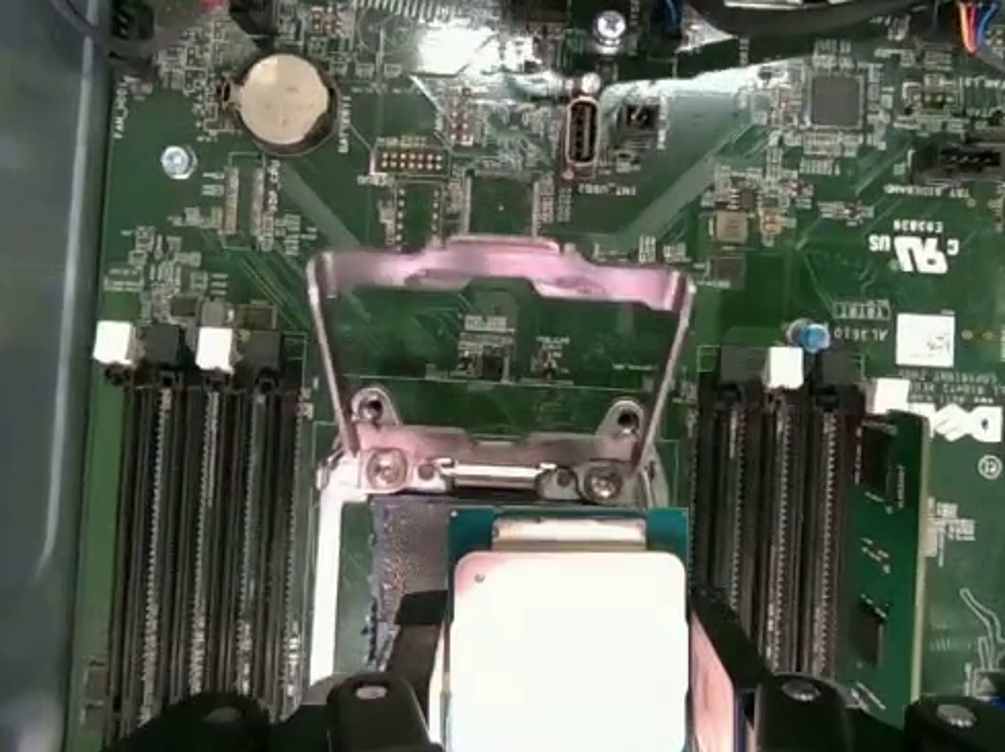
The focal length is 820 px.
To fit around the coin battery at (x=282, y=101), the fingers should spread 23 millimeters.
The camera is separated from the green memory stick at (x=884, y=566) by 158 millimeters.
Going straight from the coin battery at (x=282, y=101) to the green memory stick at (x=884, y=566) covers 156 millimeters.
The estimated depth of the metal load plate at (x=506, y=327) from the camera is 181 millimeters.
